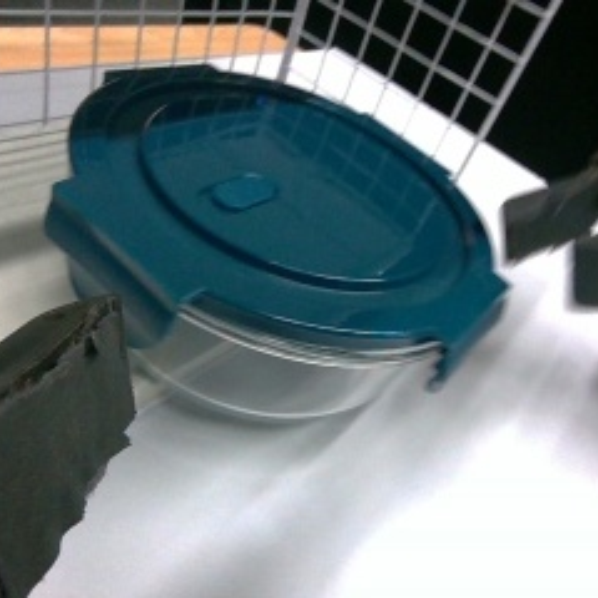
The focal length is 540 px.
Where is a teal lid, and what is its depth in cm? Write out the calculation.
Location: (275, 205)
Edge pixels: (54, 191), (490, 241)
Apparent size = √((490 − 54)² + (241 − 191)²) = 439 px
True size ≈ 14.6 cm
Depth = focal length × true size / apparent size = 540 × 14.6 / 439 = 18.0 cm
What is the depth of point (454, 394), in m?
0.26
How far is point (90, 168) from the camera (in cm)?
16.0
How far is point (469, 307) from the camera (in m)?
0.17
